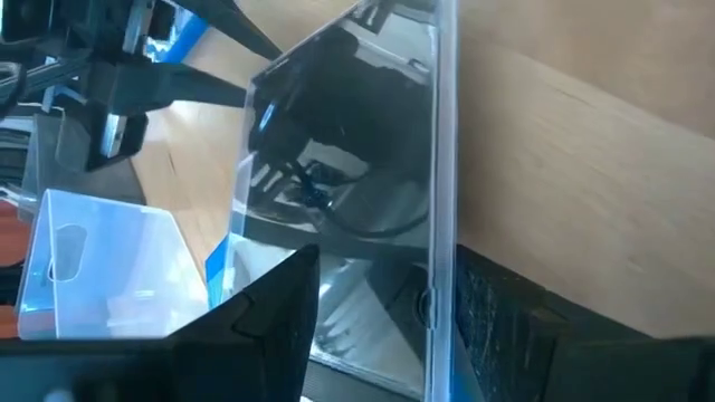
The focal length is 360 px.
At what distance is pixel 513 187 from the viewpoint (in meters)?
0.110

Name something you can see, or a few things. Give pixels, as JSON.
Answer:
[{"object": "clear edge strip", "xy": [444, 225]}]

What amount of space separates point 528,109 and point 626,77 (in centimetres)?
2.4

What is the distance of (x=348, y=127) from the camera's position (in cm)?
13.9

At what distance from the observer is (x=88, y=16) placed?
0.591 ft

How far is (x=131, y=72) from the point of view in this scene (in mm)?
190

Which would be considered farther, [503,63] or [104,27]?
[104,27]

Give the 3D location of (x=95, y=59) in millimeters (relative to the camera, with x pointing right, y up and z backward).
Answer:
(-136, 74, -188)

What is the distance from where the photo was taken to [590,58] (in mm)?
98

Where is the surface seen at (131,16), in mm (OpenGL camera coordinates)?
(-121, 100, -195)

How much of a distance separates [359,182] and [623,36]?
86 millimetres

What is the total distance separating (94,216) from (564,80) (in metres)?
0.322

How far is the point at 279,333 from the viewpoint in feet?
0.212

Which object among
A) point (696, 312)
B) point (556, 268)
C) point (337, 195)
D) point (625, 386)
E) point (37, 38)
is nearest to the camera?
point (625, 386)

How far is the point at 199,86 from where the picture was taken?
205 mm

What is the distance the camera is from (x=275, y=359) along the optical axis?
62mm

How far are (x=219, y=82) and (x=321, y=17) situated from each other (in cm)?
6.9

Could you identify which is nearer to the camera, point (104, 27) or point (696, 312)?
point (696, 312)
